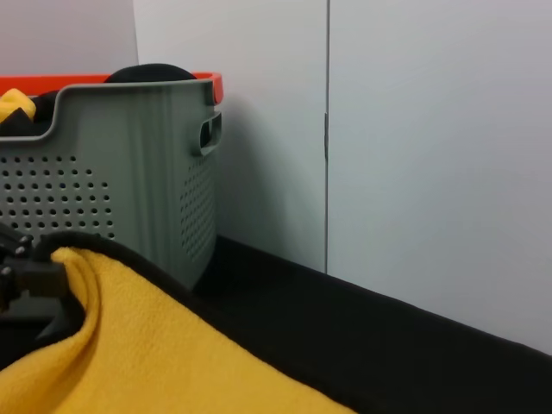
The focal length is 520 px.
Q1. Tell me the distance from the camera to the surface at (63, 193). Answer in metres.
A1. Roughly 0.395m

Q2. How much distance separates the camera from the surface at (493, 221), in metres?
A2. Roughly 0.395m

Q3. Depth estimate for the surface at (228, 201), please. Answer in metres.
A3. Roughly 0.644m

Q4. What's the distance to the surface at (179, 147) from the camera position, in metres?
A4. Roughly 0.419m

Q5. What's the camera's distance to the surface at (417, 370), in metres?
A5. Roughly 0.375m

